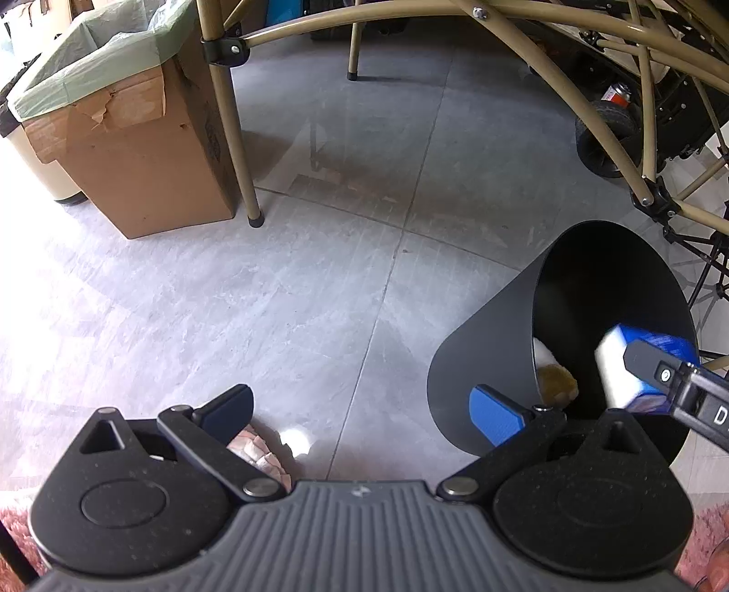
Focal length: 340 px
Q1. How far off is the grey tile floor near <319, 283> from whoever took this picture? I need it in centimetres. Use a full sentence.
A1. From the look of it, the grey tile floor near <319, 283> is 47.8 cm from the camera.

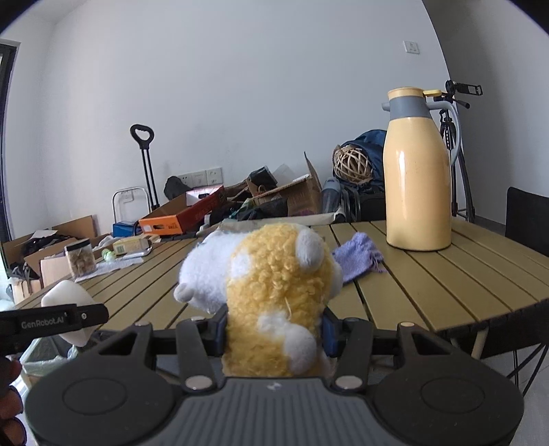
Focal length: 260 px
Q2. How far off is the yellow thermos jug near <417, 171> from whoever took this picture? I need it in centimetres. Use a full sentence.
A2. From the look of it, the yellow thermos jug near <417, 171> is 38.4 cm from the camera.

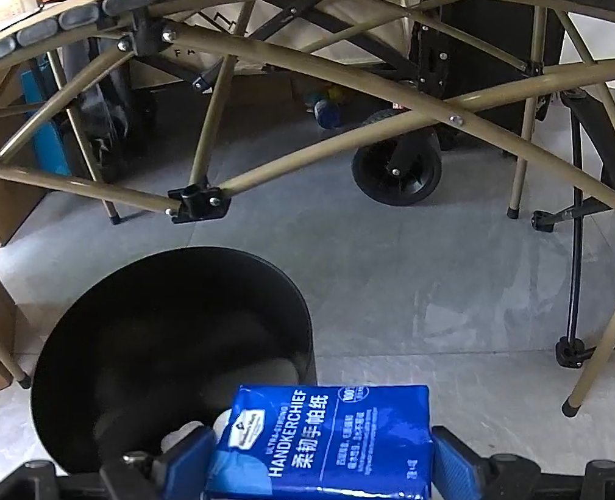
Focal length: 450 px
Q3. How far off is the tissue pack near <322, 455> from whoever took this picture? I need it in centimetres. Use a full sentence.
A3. From the look of it, the tissue pack near <322, 455> is 11.6 cm from the camera.

